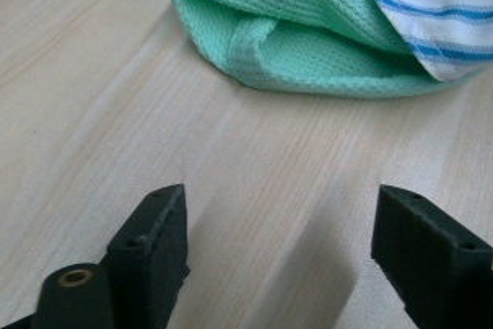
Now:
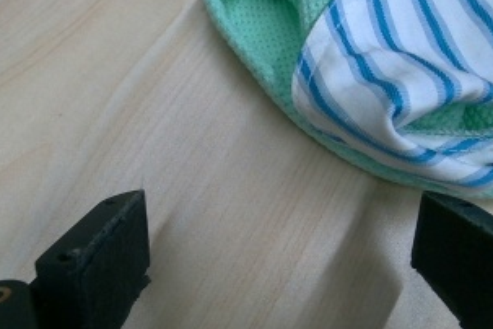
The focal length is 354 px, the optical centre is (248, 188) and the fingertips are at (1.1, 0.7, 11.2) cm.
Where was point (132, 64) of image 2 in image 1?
[107, 82]
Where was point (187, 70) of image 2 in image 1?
[161, 89]
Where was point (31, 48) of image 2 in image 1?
[6, 65]
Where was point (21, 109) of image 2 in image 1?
out of view
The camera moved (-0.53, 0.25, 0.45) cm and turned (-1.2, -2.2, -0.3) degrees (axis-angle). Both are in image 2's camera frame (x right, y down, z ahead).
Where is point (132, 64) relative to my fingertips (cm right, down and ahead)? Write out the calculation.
Match in image 1: (107, 82)
Lens distortion: small
Without the rotation = (107, 82) rotated by (1.2, 2.2, 0.3) degrees = (122, 75)
Parallax in y = 75 − 64 = 11 px
Pixels from centre = 75 − 188 = -113 px
Depth = (focal length × move down − pixels from centre × move ahead) ÷ parallax = (354 × 0.25 − (-113) × 0.45) ÷ 11 = (88.5 − (-50.85)) ÷ 11 = 139.35 ÷ 11 = 12.7 cm
Right of the camera = (x − centre x) × depth ÷ focal length = (132 − 248) × 12.7 ÷ 354 = -4.2 cm
Down from the camera = (y − centre y) × depth ÷ focal length = (64 − 188) × 12.7 ÷ 354 = -4.4 cm
Offset = (right, down, depth) − fingertips = (-4.2, -4.4, 12.7) − (1.1, 0.7, 11.2) = (-5.3, -5.1, 1.5) cm
Is that point where the fingertips would close? no
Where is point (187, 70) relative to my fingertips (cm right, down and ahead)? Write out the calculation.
Match in image 1: (161, 89)
Lens distortion: small
Without the rotation = (161, 89) rotated by (1.2, 2.2, 0.3) degrees = (175, 81)
Parallax in x = 175 − 187 = -12 px
Pixels from centre = 175 − 248 = -73 px
Depth = (focal length × move right − pixels from centre × move ahead) ÷ parallax = (354 × (-0.53) − (-73) × 0.45) ÷ (-12) = (-187.62 − (-32.85)) ÷ (-12) = -154.77 ÷ (-12) = 12.9 cm
Right of the camera = (x − centre x) × depth ÷ focal length = (187 − 248) × 12.9 ÷ 354 = -2.2 cm
Down from the camera = (y − centre y) × depth ÷ focal length = (70 − 188) × 12.9 ÷ 354 = -4.3 cm
Offset = (right, down, depth) − fingertips = (-2.2, -4.3, 12.9) − (1.1, 0.7, 11.2) = (-3.3, -5.0, 1.7) cm
Is that point where the fingertips would close? no
